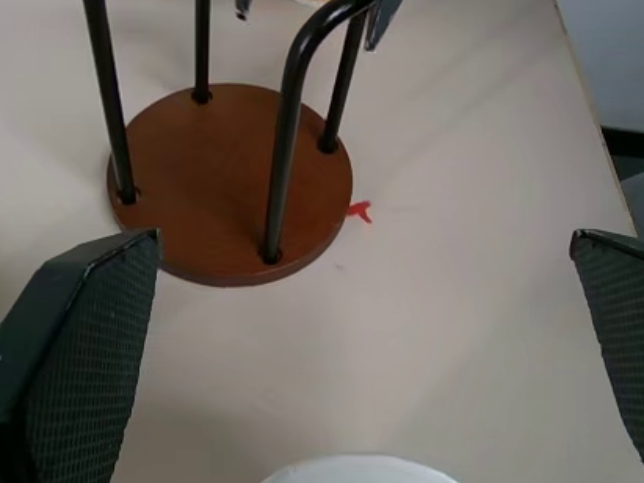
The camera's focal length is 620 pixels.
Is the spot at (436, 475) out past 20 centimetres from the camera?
No

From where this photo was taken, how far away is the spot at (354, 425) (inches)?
About 9.1 inches

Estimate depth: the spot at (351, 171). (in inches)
About 11.0 inches

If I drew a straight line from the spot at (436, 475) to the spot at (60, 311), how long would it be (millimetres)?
About 98 millimetres

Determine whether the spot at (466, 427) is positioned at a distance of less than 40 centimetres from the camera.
Yes

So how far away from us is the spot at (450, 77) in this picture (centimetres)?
About 32.7 centimetres

